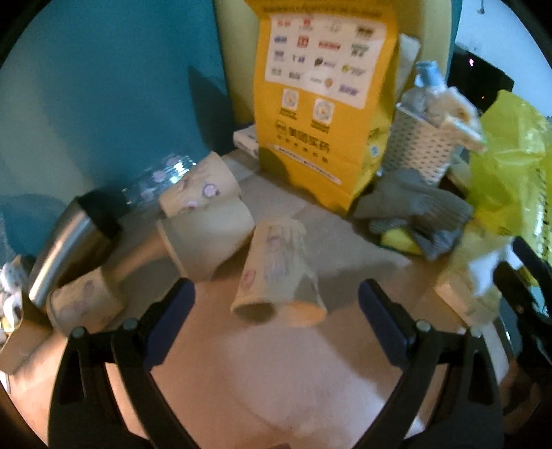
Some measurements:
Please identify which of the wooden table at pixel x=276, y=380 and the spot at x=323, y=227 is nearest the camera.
The wooden table at pixel x=276, y=380.

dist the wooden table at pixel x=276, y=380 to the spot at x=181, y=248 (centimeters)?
Approximately 14.3 centimeters.

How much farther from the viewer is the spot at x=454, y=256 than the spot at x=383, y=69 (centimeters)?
Approximately 6.4 centimeters.

